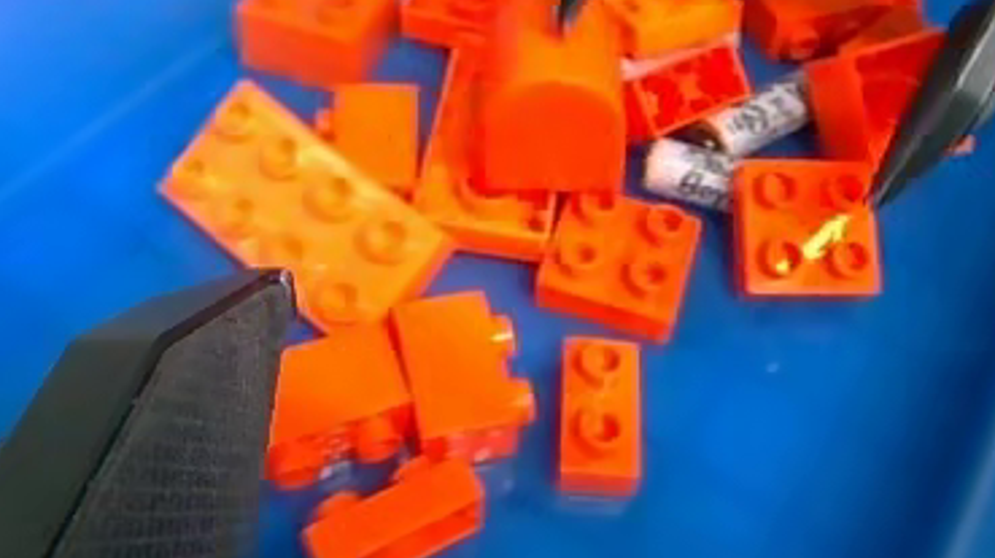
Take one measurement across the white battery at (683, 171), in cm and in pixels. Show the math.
Real span ≈ 2.0 cm
Edge pixels: (645, 163), (729, 182)
Span in the image = √((729 − 645)² + (182 − 163)²) = 86 px
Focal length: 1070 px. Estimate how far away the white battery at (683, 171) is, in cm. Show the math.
Depth = focal length × real span / span in the image = 1070 × 2.0 / 86 = 24.9 cm
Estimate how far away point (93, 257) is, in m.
0.220
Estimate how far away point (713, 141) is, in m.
0.254
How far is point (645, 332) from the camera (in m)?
0.223
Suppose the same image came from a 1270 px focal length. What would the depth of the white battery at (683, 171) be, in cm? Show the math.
Depth = focal length × real span / span in the image = 1270 × 2.0 / 86 = 29.5 cm
